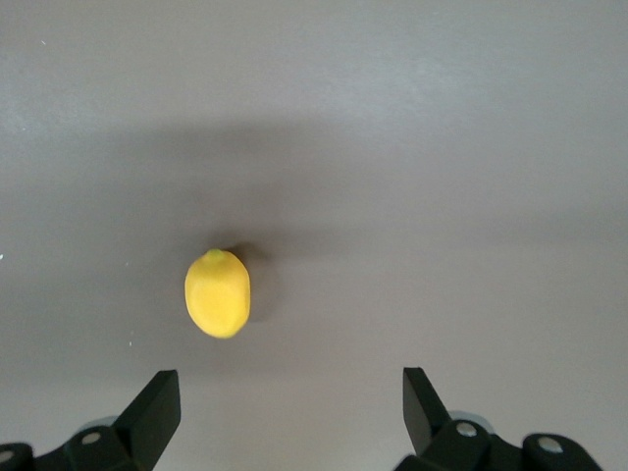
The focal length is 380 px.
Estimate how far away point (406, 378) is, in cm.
14.1
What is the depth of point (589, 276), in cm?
39.5
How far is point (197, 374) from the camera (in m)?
0.436
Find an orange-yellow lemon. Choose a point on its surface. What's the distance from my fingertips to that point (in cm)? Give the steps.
Where the fingertips would meet: at (291, 375), depth ≈ 16.4 cm
Orange-yellow lemon: at (218, 292), depth ≈ 34.8 cm
Forward = object depth - fingertip depth = 34.8 - 16.4 = 18.4 cm
Right of the fingertips ≈ -7.9 cm
Down from the fingertips ≈ -0.9 cm
Straight-line distance = √(forward² + right² + down²) = √(18.4² + (-7.9)² + (-0.9)²) = 20.0 cm
